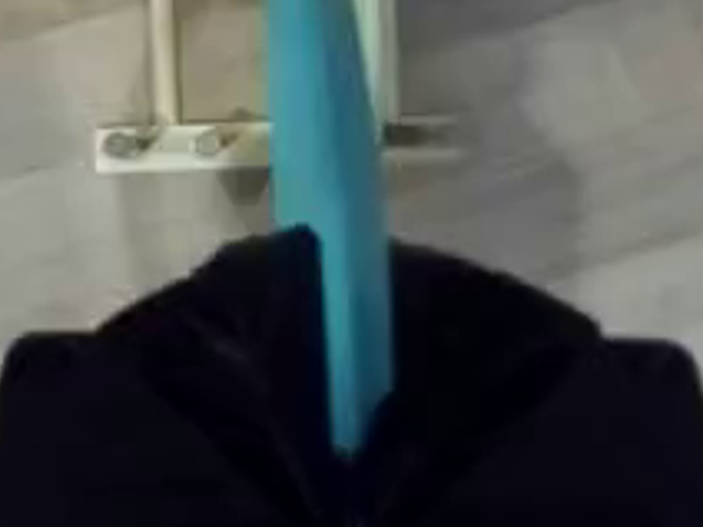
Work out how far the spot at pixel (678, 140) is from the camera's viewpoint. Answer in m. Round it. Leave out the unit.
0.44
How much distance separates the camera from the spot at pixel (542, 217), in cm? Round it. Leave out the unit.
44
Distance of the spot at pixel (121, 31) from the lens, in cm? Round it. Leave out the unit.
42
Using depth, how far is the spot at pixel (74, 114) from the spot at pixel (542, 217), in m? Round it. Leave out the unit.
0.17
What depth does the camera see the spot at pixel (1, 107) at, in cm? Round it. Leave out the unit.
42
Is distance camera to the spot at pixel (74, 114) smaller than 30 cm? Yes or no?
No.
